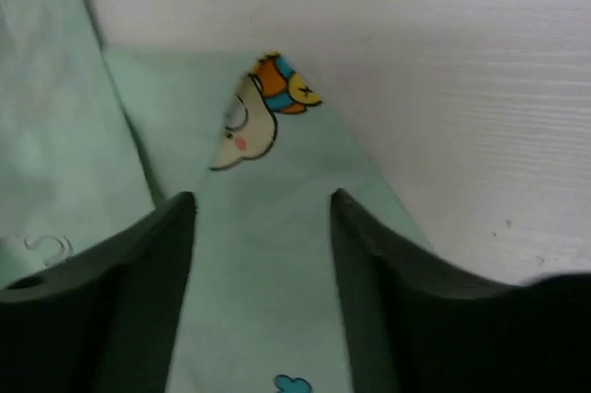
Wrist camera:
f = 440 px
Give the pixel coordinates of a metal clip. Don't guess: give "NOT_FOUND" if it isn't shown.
NOT_FOUND
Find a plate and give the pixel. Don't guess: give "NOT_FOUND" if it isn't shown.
NOT_FOUND
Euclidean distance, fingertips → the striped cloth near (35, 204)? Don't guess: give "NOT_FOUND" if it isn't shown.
NOT_FOUND
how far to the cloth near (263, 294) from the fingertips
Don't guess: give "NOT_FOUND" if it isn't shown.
The Euclidean distance from the gripper fingertips to the cloth near (263, 294) is 2.8 in.
